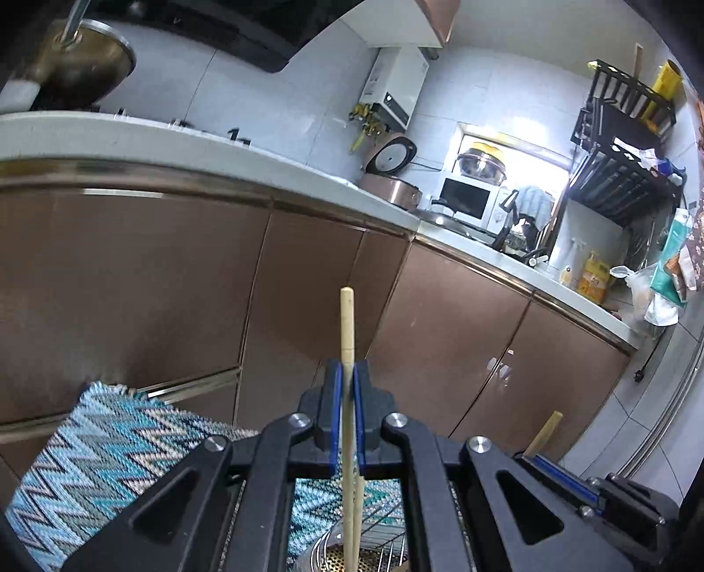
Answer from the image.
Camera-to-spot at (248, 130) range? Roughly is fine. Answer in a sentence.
The image puts the spot at (248, 130) at a depth of 797 millimetres.
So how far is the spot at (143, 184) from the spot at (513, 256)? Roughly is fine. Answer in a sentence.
A string stretched from the spot at (143, 184) to the spot at (513, 256) would measure 1284 millimetres.
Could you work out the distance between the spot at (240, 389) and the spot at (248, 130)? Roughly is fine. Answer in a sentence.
The spot at (240, 389) and the spot at (248, 130) are 858 millimetres apart.
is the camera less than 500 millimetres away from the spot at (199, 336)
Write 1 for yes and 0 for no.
1
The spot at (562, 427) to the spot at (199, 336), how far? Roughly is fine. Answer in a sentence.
The direct distance between the spot at (562, 427) and the spot at (199, 336) works out to 1091 millimetres.
